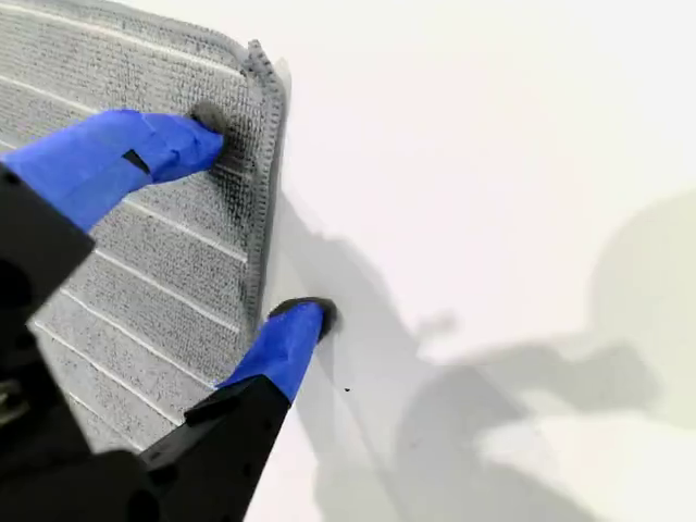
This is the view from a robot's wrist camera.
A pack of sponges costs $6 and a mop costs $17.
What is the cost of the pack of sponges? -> $6
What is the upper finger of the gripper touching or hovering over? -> It is at a grey striped cloth, near the cloth's edge.
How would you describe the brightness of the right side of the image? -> Very bright, nearly washed out, with soft shadows
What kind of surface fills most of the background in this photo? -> It is a plain, smooth white surface.
So how far is the cloth @ (143, 249) from point (382, 307) (millimetres)? Roughly is fine. Number only. -> 96
